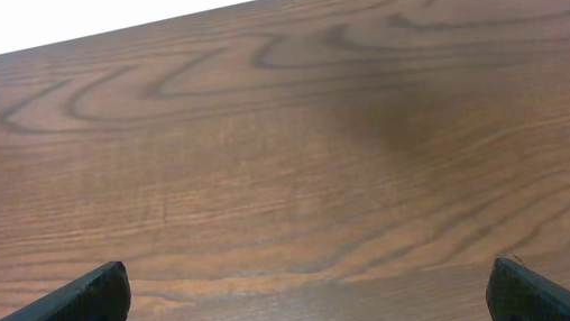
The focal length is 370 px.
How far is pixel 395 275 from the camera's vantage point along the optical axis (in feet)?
1.08

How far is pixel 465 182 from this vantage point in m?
0.34

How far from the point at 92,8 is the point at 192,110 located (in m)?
0.18

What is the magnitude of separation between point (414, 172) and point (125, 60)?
1.233 ft

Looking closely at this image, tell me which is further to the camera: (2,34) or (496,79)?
(2,34)

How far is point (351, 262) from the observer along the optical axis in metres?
0.34

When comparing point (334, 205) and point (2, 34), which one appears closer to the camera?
point (334, 205)

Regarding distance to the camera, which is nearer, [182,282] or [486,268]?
[486,268]

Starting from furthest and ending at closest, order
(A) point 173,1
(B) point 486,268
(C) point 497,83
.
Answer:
(A) point 173,1
(C) point 497,83
(B) point 486,268

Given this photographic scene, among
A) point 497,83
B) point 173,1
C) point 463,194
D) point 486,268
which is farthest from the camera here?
point 173,1

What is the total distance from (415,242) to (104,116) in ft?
1.24

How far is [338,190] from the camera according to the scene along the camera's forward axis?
0.36 m

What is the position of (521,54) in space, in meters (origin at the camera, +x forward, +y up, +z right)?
(0.375, 0.115, 0.255)

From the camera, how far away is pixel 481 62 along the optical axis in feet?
1.25

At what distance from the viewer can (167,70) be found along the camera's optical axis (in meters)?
0.45

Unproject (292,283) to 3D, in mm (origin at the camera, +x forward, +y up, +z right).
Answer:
(343, -115, 7)

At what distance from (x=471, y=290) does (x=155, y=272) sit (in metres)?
0.30

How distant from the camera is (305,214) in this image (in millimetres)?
362

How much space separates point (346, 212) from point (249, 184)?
0.341 ft

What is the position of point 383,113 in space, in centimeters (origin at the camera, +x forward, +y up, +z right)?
(38.2, 5.0, 10.5)

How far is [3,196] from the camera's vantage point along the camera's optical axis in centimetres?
43.4

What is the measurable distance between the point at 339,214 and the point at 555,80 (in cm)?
26.6

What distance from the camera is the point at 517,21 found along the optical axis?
388 mm
